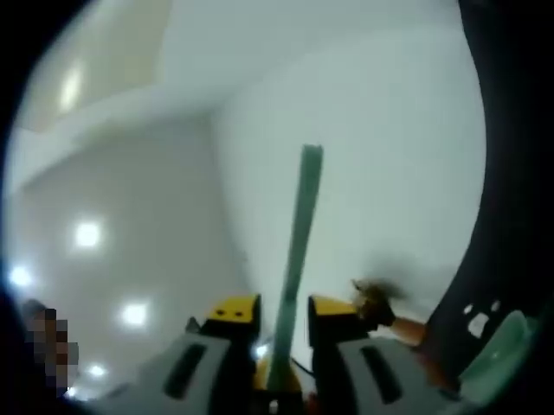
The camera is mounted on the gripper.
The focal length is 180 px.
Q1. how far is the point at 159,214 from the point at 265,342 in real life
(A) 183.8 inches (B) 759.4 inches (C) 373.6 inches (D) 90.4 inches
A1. D

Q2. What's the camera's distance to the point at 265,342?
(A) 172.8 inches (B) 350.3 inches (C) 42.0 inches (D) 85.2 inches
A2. D

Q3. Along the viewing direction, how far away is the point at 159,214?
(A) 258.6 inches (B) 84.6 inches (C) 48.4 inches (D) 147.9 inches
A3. C

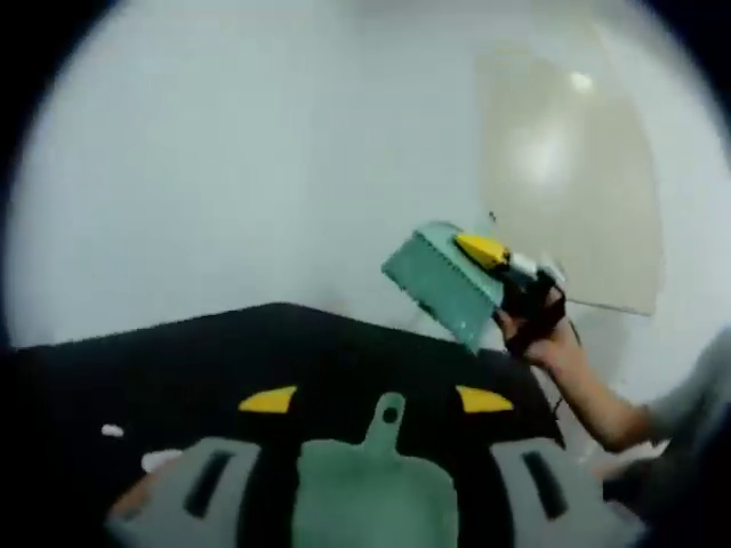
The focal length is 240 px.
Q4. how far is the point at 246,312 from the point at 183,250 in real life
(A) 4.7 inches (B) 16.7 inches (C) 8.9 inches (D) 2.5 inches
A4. C

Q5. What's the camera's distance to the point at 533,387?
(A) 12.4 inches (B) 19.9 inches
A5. A

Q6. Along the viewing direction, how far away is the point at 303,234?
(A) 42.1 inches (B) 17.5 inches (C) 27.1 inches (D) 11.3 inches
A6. C

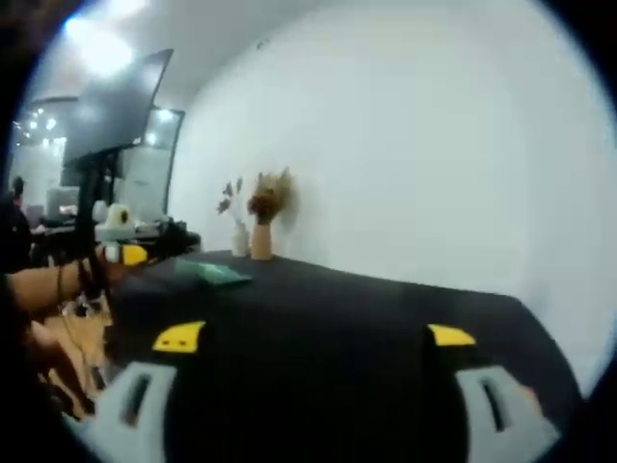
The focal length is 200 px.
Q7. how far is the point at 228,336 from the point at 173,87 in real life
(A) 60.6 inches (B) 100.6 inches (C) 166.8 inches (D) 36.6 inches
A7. B

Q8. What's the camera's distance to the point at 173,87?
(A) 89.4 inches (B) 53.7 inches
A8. B

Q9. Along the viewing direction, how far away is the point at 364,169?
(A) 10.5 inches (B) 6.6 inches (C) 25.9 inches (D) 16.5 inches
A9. C

